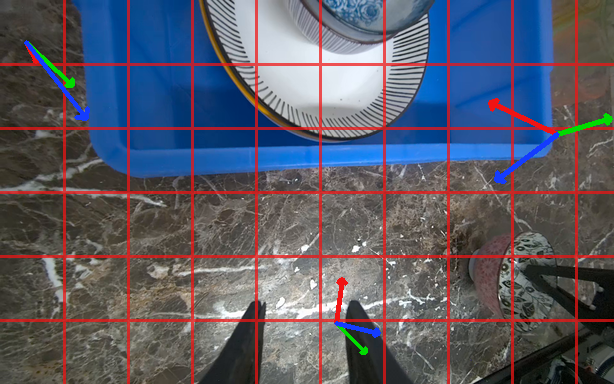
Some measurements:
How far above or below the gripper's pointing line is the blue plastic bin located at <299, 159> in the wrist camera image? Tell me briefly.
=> A correction of 46 mm up.
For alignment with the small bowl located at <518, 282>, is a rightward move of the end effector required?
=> Yes
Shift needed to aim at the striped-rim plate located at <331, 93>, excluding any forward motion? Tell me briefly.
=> Move the gripper 29 mm to the right and 74 mm up.
